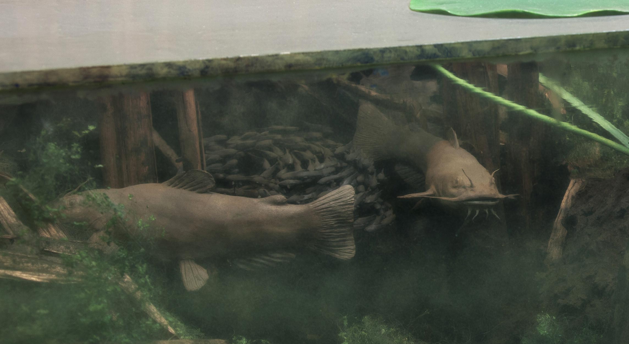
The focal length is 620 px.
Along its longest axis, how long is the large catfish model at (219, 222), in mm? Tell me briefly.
Somewhere around 550mm.
